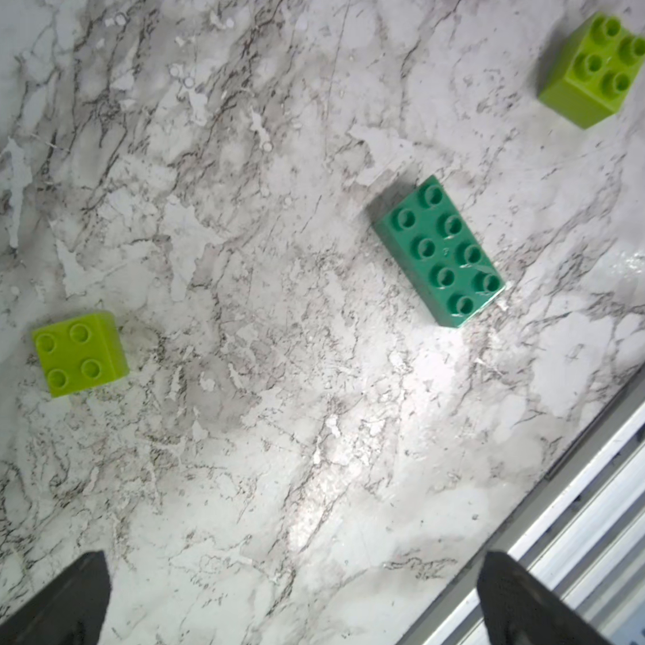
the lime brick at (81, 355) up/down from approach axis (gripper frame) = 0.7 cm up.
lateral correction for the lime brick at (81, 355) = Left.
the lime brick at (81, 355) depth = 17.6 cm.
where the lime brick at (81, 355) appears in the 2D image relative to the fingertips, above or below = Above.
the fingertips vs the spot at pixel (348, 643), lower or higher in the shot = Higher.
